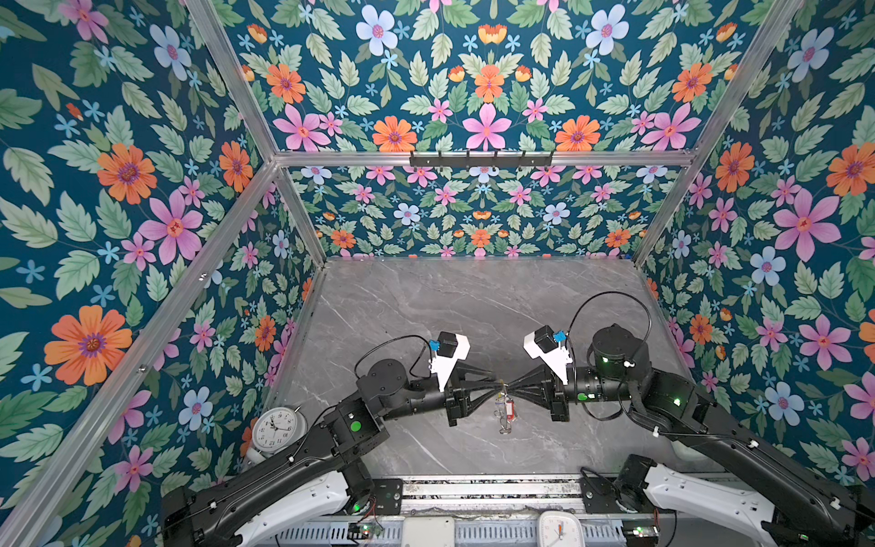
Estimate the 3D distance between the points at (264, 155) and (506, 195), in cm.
71.1
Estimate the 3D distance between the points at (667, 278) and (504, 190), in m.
0.620
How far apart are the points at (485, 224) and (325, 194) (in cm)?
53.0
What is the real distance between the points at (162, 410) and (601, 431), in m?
0.955
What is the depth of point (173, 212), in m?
0.654
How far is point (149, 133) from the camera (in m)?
0.611
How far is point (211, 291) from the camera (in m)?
0.758
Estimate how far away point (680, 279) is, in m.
1.046
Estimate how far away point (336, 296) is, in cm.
112.7
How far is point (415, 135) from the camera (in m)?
0.910
